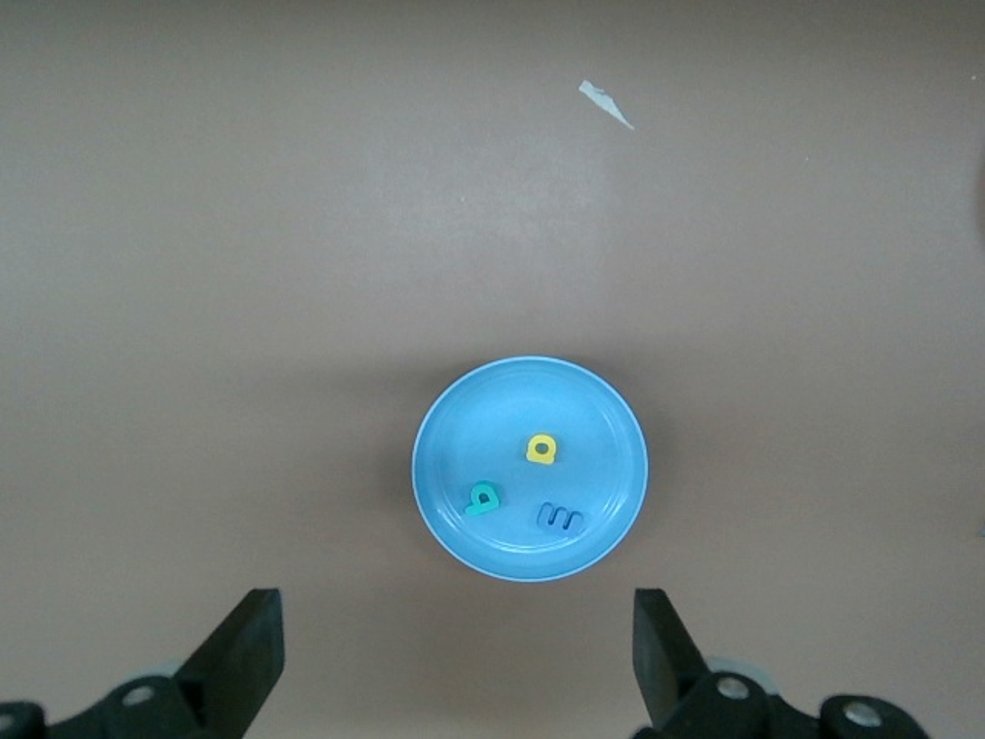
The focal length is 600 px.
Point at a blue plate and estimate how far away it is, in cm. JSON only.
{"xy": [528, 470], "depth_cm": 52.0}
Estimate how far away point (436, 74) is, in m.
0.472
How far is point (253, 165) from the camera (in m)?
0.482
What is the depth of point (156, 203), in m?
0.486
